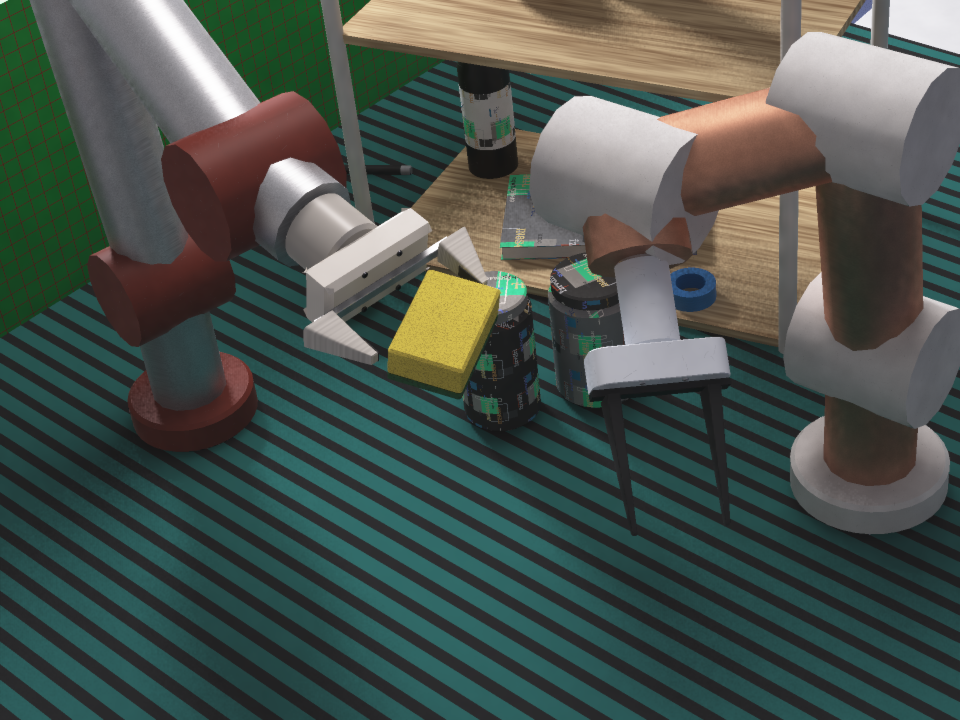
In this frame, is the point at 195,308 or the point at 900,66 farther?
the point at 195,308

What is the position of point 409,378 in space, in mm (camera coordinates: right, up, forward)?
(-50, -13, 1270)

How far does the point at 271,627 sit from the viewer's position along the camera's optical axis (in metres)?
1.592

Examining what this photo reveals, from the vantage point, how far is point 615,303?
5.608 feet

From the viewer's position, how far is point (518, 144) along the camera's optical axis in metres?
2.175

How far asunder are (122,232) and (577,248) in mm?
534

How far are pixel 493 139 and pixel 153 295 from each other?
55.4cm

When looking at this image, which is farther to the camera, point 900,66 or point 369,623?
point 369,623

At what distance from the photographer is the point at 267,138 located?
1.345 metres

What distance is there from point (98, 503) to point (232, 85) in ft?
1.756

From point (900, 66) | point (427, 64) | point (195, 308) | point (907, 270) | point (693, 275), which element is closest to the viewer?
point (900, 66)

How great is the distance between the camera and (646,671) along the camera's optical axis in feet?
4.951

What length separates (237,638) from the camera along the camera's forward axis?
158.6 centimetres

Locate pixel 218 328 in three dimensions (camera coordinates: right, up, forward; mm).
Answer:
(-286, 34, 1955)

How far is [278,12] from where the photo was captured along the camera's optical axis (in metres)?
2.238

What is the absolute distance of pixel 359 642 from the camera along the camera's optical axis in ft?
5.143

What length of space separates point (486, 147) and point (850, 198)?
761 mm
